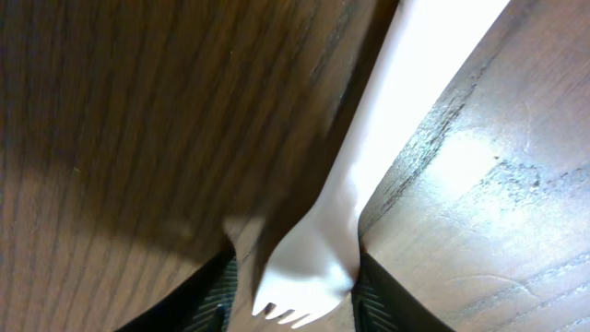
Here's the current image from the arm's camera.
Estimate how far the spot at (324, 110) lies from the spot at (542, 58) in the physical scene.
Around 4.7 centimetres
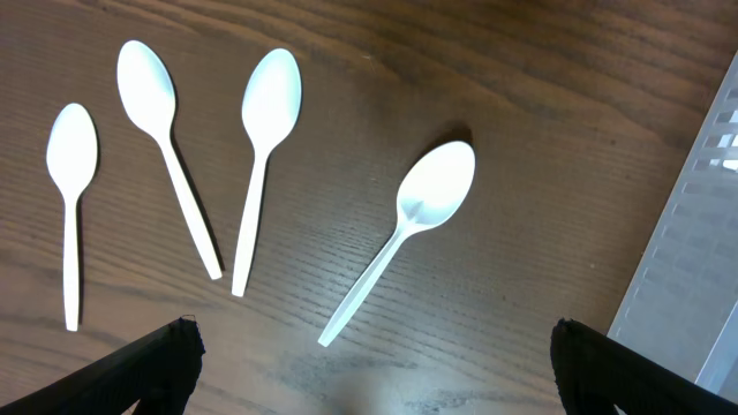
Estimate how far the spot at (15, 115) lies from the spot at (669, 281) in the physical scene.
Around 45.6 centimetres
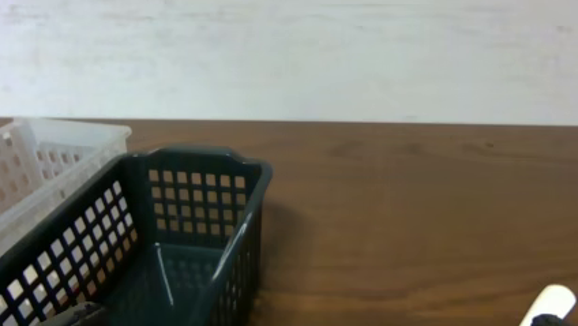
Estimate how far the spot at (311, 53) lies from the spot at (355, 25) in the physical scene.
Around 6.4 centimetres
